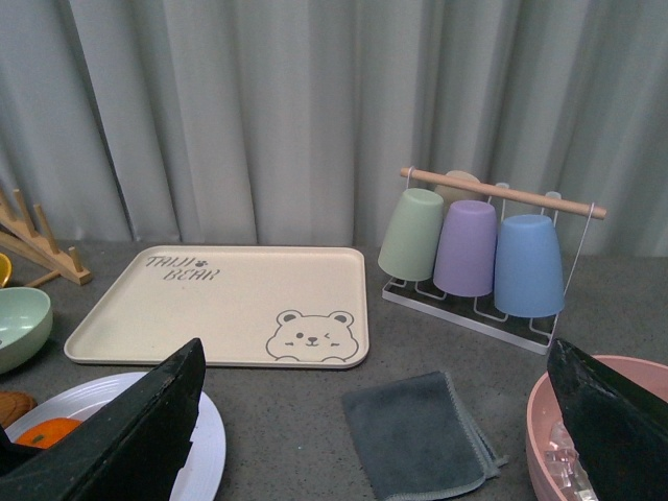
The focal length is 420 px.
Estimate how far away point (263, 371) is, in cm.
49.0
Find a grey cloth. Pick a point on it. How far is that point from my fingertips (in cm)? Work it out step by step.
Where the fingertips would meet: at (367, 349), depth ≈ 10.0 cm
Grey cloth: at (423, 449), depth ≈ 39.0 cm
Ahead = object depth − fingertip depth = 39.0 − 10.0 = 29.0 cm
Right of the fingertips ≈ 7.6 cm
Down from the fingertips ≈ 16.1 cm
Straight-line distance = √(ahead² + right² + down²) = √(29.0² + 7.6² + 16.1²) = 34.0 cm
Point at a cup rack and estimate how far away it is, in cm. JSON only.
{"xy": [476, 313], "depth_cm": 56.1}
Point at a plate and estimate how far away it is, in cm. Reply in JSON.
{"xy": [198, 479], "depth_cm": 34.8}
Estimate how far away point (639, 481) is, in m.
0.073
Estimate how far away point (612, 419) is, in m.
0.079
